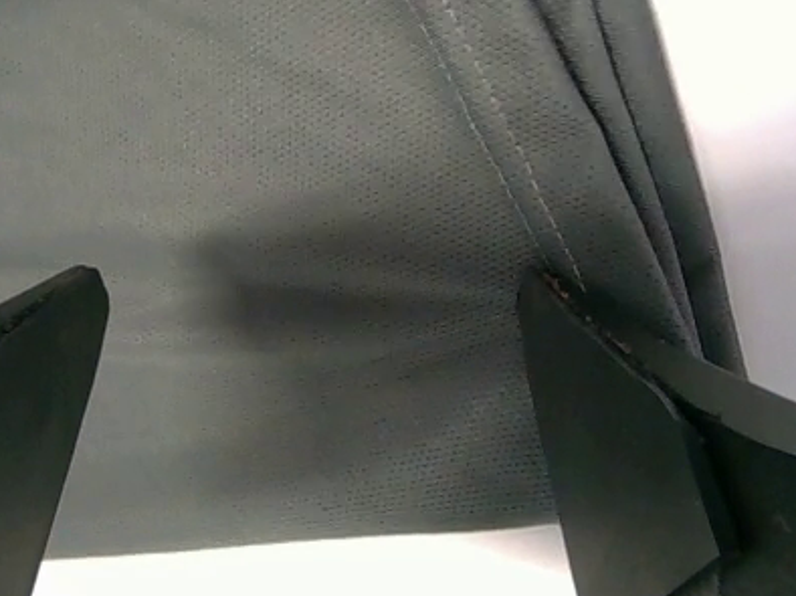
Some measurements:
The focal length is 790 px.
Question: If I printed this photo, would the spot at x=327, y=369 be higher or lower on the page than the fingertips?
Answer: lower

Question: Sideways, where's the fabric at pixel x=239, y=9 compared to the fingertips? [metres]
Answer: 0.014 left

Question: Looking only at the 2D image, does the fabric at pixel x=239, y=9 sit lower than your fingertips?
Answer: no

